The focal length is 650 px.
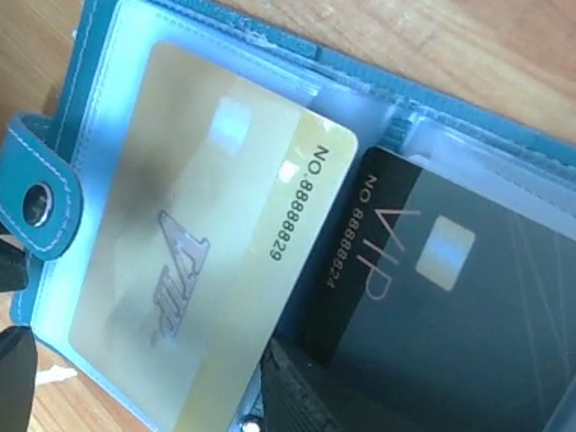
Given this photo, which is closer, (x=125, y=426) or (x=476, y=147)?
(x=476, y=147)

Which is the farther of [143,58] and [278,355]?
[143,58]

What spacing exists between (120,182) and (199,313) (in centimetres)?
3.6

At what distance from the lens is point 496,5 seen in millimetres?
128

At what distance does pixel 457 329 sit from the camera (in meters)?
0.124

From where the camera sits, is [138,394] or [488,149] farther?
[138,394]

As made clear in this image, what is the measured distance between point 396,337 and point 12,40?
123 millimetres

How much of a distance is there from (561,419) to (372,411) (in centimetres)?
4.0

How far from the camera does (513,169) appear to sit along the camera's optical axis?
4.89 inches

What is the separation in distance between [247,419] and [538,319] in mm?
66

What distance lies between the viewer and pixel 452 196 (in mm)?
122

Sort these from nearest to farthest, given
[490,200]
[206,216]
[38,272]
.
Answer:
1. [490,200]
2. [206,216]
3. [38,272]

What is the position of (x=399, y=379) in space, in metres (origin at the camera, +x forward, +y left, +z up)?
(0.129, -0.021, -0.032)

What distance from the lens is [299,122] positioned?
132 millimetres

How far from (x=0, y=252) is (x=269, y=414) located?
77mm

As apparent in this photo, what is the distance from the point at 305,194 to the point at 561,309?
48 mm

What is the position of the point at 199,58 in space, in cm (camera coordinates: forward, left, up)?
(14.1, 1.9, 3.4)

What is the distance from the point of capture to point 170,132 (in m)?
0.145

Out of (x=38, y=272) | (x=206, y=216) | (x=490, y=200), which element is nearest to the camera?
(x=490, y=200)

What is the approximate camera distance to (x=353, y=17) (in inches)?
5.38

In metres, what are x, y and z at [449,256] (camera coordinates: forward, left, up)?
(0.123, -0.028, -0.008)

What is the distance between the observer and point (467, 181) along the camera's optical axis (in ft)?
0.399

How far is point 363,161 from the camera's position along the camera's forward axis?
130mm
